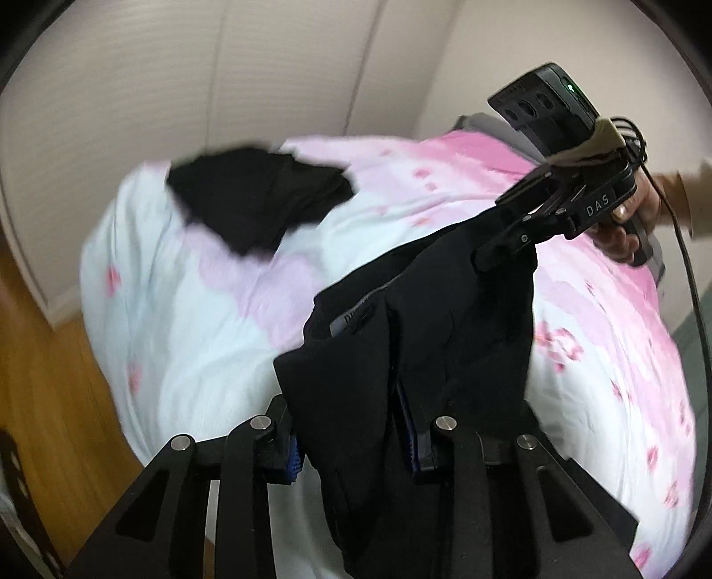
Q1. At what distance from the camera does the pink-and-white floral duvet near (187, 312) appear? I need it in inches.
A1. 10.6 in

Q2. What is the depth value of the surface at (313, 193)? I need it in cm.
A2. 39.2 cm

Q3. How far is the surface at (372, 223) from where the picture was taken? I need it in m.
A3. 0.448 m

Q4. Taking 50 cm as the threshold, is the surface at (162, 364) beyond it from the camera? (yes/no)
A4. No

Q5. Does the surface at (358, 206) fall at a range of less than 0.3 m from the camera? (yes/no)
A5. No

